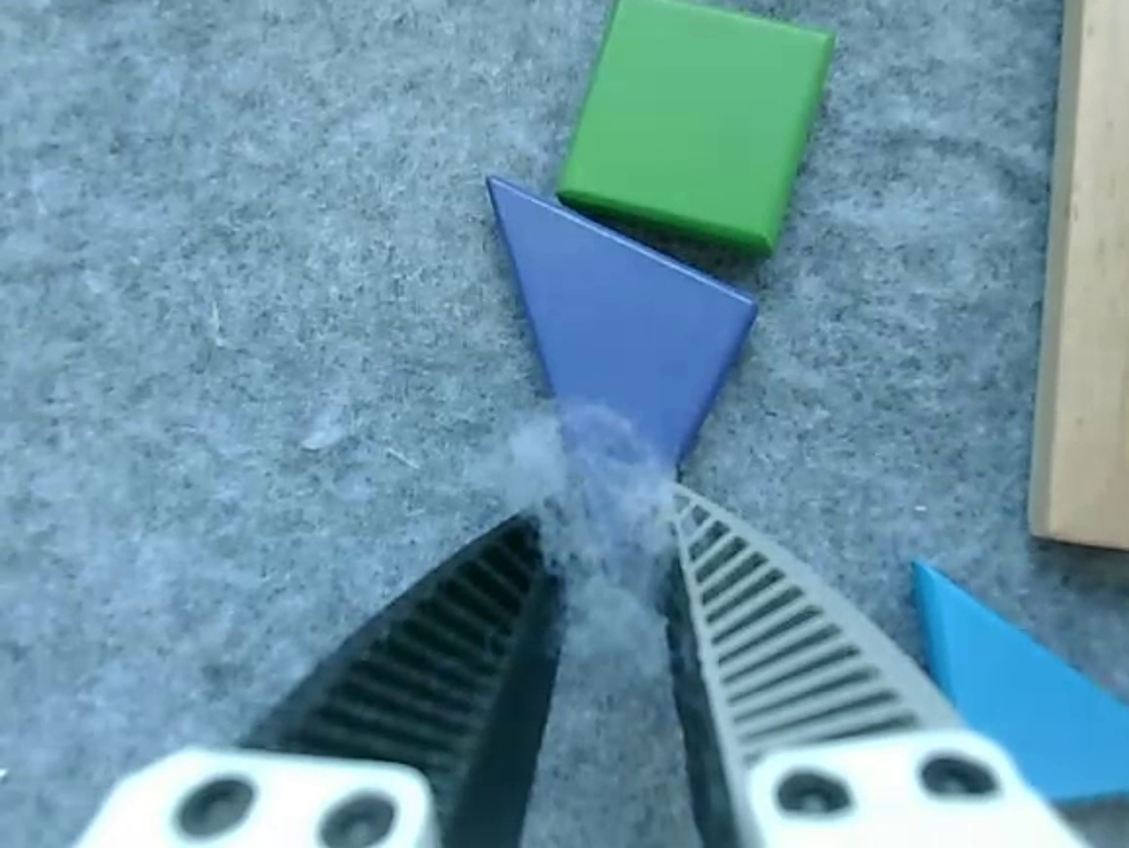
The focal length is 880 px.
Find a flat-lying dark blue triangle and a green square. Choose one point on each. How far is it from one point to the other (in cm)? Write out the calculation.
Flat-lying dark blue triangle: pixel (639, 335), depth ≈ 13.0 cm
Green square: pixel (706, 94), depth ≈ 13.3 cm
Difference across the image ≈ 3.8 cm
Depth difference = 13.3 − 13.0 = 0.3 cm
Straight-line distance = √(difference across the image² + depth difference²) = √(3.8² + 0.3²) = 3.8 cm
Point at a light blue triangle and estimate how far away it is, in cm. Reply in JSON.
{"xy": [1079, 741], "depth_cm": 11.6}
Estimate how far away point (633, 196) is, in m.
0.132
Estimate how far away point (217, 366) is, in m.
0.145
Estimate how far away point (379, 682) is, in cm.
9.0
